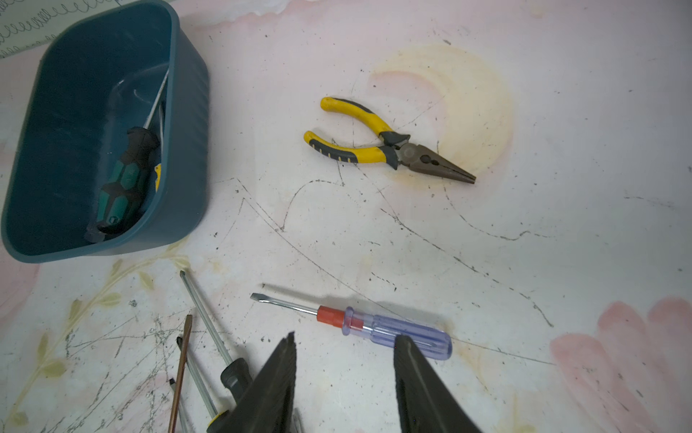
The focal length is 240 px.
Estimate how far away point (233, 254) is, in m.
0.239
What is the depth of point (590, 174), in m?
0.201
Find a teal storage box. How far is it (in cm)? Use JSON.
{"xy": [104, 65], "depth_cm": 29.5}
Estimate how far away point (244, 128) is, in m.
0.273
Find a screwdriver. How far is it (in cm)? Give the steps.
Pixel: (378, 328)
Edges: (251, 295), (452, 348)
Size in the image = sqrt((452 - 251)**2 + (348 - 295)**2) = 208 px
True size ~ 16.4 cm
Depth = focal length * true size / size in the image = 240 * 16.4 / 208 = 18.9 cm
